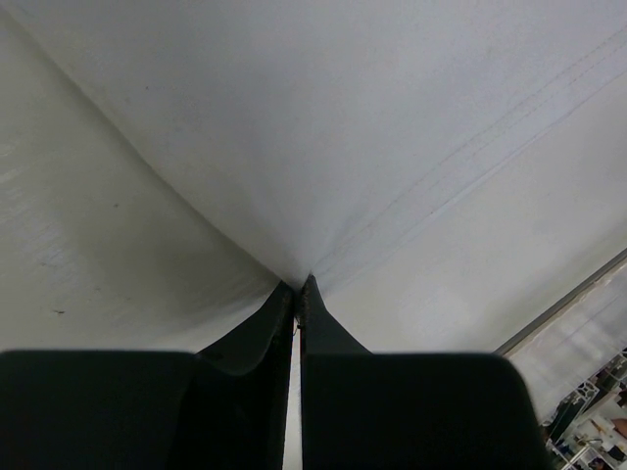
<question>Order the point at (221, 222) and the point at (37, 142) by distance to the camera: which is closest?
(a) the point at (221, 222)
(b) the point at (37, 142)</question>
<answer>(b)</answer>
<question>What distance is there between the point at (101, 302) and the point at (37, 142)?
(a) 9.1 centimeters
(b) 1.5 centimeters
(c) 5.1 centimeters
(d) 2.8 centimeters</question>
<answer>(c)</answer>
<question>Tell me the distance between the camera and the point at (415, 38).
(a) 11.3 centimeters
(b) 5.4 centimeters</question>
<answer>(a)</answer>
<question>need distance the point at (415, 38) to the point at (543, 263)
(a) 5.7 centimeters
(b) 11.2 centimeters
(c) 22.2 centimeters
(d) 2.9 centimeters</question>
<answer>(c)</answer>
